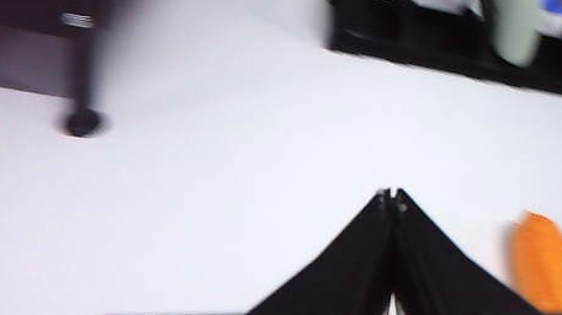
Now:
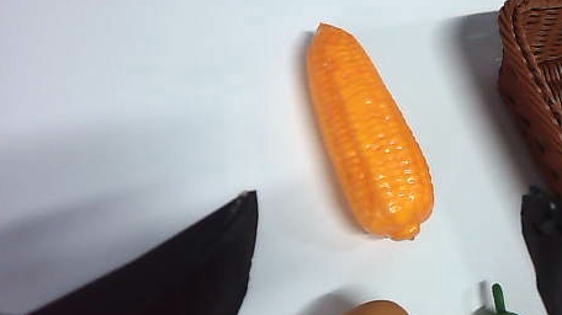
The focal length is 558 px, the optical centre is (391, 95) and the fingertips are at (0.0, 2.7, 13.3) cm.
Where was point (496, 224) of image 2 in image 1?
out of view
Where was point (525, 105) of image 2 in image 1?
out of view
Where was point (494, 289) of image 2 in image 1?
out of view
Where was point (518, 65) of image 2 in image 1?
out of view
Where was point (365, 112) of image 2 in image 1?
out of view
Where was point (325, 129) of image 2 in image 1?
[527, 283]
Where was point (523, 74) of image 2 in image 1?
out of view
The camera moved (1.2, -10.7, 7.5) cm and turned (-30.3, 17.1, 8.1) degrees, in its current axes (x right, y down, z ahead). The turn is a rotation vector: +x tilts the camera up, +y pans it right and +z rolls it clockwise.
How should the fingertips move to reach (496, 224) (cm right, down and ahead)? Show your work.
Same point in image 1: out of view, so can't triangulate
Depth by eye ≈ 37.1 cm
Right of the camera = (x - centre x) * depth / focal length = (496 - 391) * 37.1 / 558 = 7.0 cm
Down from the camera = (y - centre y) * depth / focal length = (224 - 95) * 37.1 / 558 = 8.6 cm
Offset = (right, down, depth) - fingertips = (7.0, 8.6, 37.1) - (0.0, 2.7, 13.3) = (7.0, 5.9, 23.8) cm
If I closed now, would that point be between the fingertips? no
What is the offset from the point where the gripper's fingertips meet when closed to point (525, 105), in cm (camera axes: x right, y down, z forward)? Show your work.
Same point in image 1: out of view, so can't triangulate
Depth by eye ≈ 36.9 cm
Right of the camera = (x - centre x) * depth / focal length = (525 - 391) * 36.9 / 558 = 8.9 cm
Down from the camera = (y - centre y) * depth / focal length = (105 - 95) * 36.9 / 558 = 0.7 cm
Offset = (right, down, depth) - fingertips = (8.9, 0.7, 36.9) - (0.0, 2.7, 13.3) = (8.9, -2.0, 23.6) cm
If I closed now, would that point be between the fingertips? no
